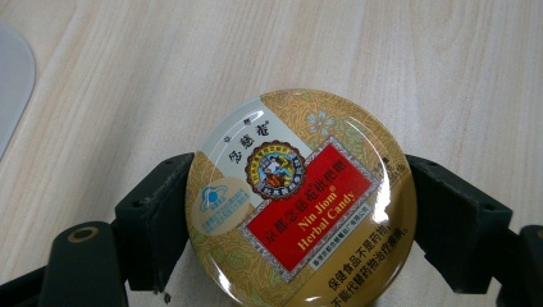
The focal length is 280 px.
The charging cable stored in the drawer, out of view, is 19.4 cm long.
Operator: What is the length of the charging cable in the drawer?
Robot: The charging cable is 19.4 cm long.
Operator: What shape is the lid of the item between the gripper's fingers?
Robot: The lid is round.
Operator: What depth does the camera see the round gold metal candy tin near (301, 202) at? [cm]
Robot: 8.3 cm
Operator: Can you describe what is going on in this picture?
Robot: A decorated Nin Jiom Herbal Candy container sits between two black gripper fingers. Beneath it is a pale surface with a wood-grain pattern, and part of a light grey object shows at the left edge.
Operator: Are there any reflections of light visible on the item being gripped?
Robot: Yes, bright glare shows on its shiny surface.
